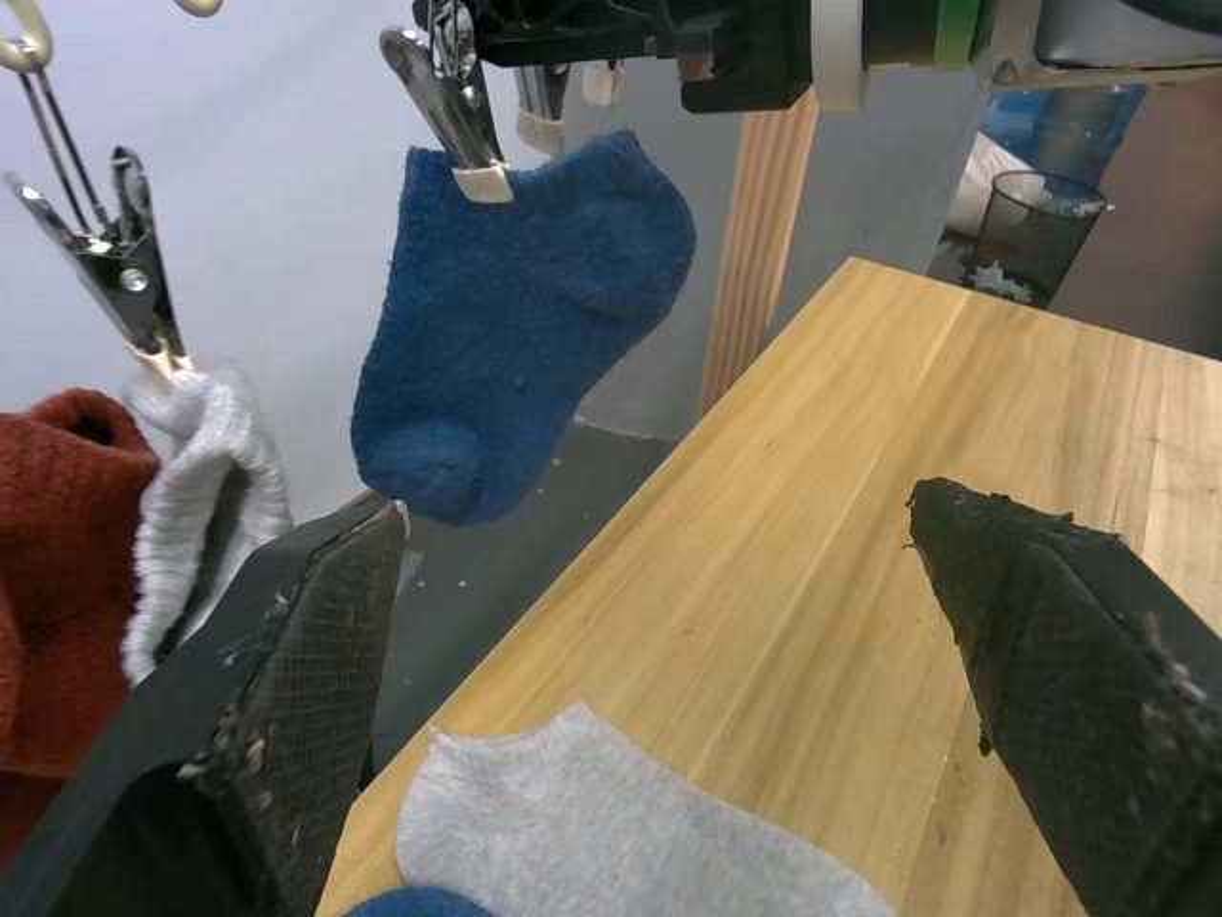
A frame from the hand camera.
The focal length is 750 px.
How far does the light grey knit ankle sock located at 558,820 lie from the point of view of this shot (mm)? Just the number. 276
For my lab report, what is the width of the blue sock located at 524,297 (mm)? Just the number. 85
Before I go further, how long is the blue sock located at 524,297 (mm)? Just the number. 131
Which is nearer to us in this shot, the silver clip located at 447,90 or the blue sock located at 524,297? silver clip
